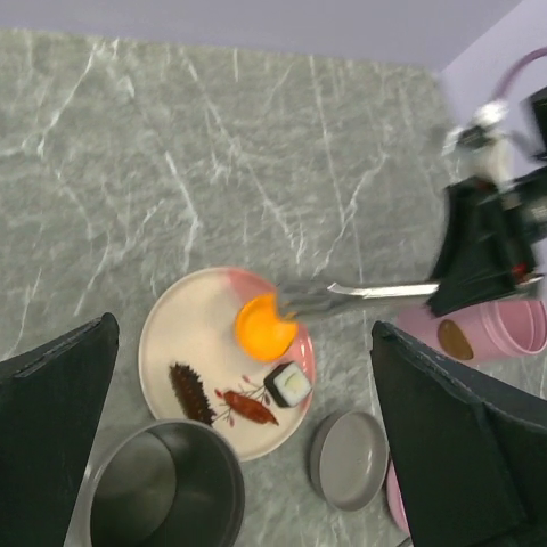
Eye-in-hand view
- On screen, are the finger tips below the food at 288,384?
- no
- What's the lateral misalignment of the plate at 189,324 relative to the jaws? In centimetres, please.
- 7.3 cm to the left
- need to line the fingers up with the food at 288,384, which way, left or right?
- right
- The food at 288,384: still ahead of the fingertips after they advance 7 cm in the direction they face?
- yes
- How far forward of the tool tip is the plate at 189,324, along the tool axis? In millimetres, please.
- roughly 183 mm
